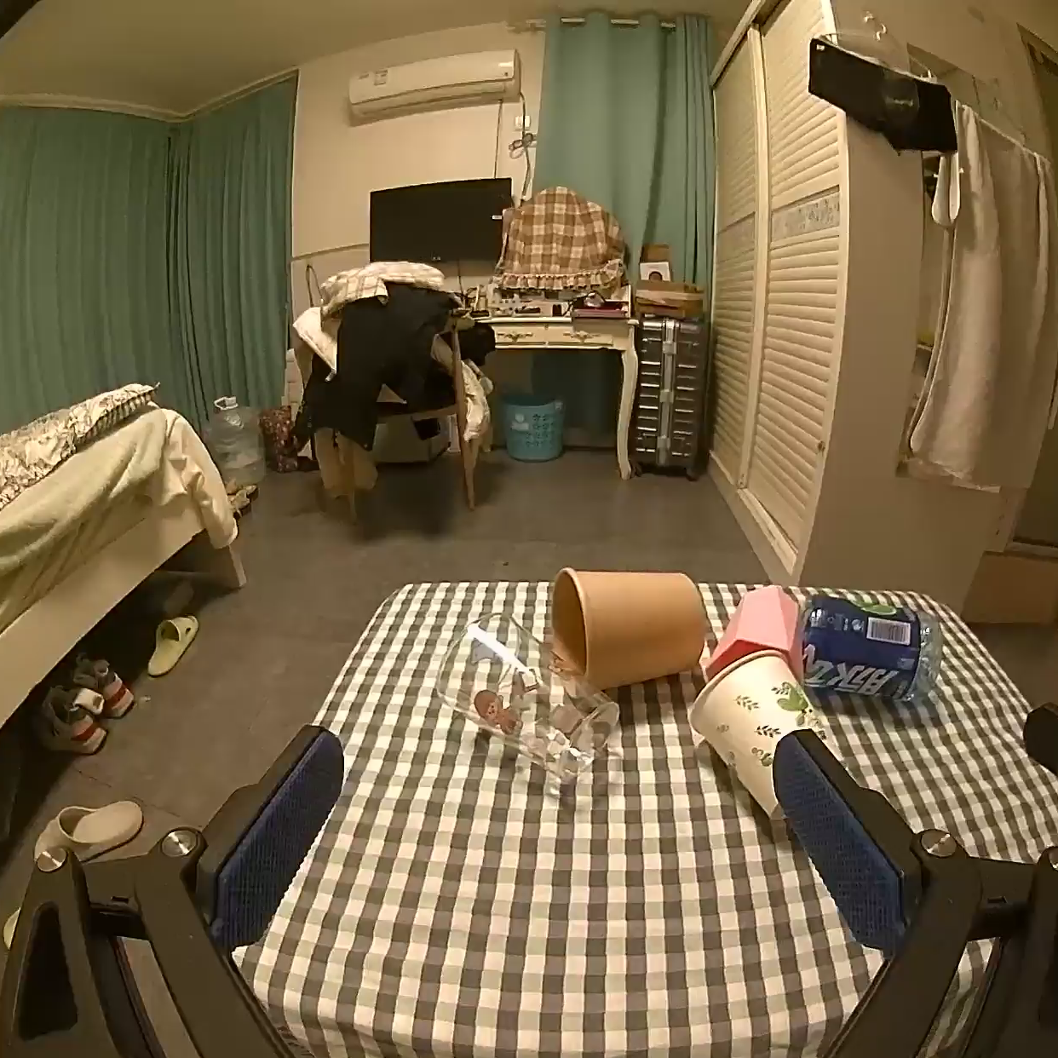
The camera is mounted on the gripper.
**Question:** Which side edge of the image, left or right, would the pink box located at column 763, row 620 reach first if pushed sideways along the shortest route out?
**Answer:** Right

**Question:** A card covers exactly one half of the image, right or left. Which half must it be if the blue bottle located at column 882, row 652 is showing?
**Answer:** Left

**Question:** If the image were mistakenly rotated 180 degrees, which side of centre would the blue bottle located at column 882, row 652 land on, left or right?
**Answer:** Left

